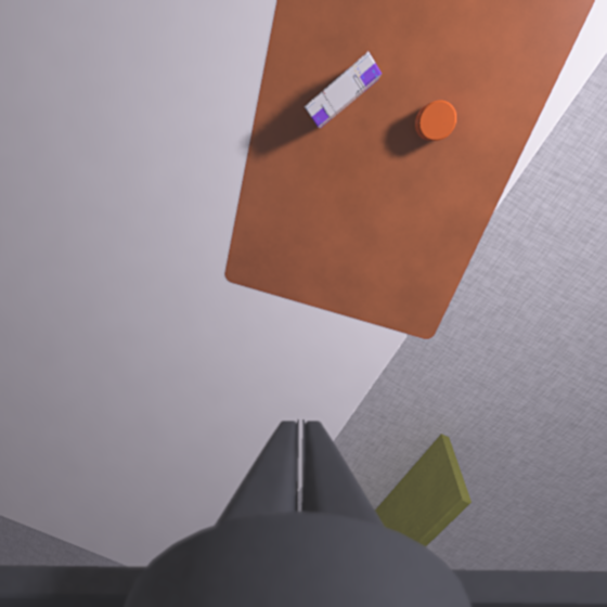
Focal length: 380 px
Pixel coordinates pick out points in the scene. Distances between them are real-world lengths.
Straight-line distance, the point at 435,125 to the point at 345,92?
0.091 m
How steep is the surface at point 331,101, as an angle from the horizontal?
0 deg
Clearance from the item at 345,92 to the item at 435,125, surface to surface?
0.050 m
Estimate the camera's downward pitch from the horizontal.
66 deg
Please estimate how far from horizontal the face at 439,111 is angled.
0 deg
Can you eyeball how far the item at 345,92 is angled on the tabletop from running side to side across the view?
37 deg
